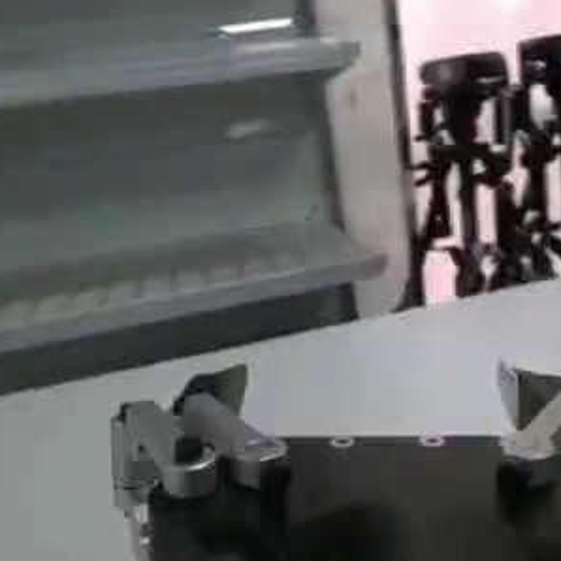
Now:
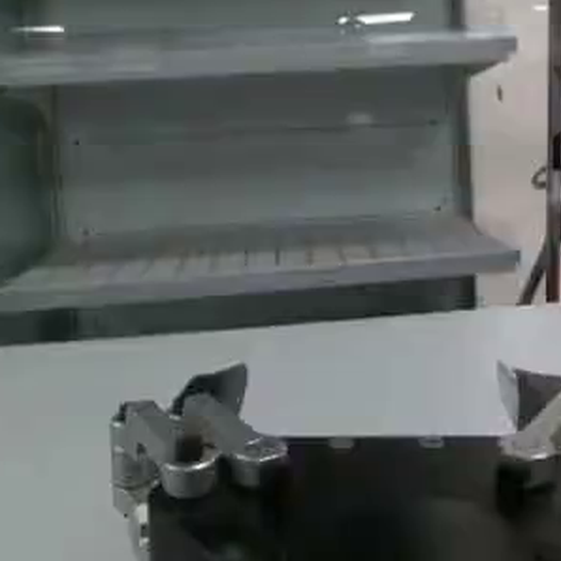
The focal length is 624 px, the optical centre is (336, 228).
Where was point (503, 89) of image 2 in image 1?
[356, 93]
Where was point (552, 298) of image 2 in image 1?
[420, 298]
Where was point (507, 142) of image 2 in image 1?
[364, 146]
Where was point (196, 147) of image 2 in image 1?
[43, 179]
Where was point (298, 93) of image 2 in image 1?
[149, 112]
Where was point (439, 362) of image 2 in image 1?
[271, 397]
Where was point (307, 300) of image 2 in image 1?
[182, 328]
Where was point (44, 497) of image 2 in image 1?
out of view
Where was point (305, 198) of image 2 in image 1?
[170, 222]
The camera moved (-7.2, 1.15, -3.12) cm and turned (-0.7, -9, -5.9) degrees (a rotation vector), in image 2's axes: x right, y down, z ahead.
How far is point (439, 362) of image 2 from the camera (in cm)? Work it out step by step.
In image 1: (271, 397)
Lens distortion: small
Corrected for the turn = (271, 397) rotated by (0.7, 9, 5.9) degrees = (353, 385)
Parallax in x = 353 - 439 = -86 px
Pixels from centre = 353 - 336 = 17 px
Depth = (focal length * move right - pixels from centre * move ahead) / parallax = (624 * (-7.2) - 17 * (-3.12)) / (-86) = (-4492.8 - (-53.04)) / (-86) = -4439.76 / (-86) = 51.6 cm
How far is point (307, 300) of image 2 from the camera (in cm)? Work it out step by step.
In image 1: (182, 328)
Lens distortion: small
Corrected for the turn = (182, 328) rotated by (0.7, 9, 5.9) degrees = (274, 307)
Parallax in x = 274 - 307 = -33 px
Pixels from centre = 274 - 336 = -62 px
Depth = (focal length * move right - pixels from centre * move ahead) / parallax = (624 * (-7.2) - (-62) * (-3.12)) / (-33) = (-4492.8 - 193.44) / (-33) = -4686.24 / (-33) = 142.0 cm
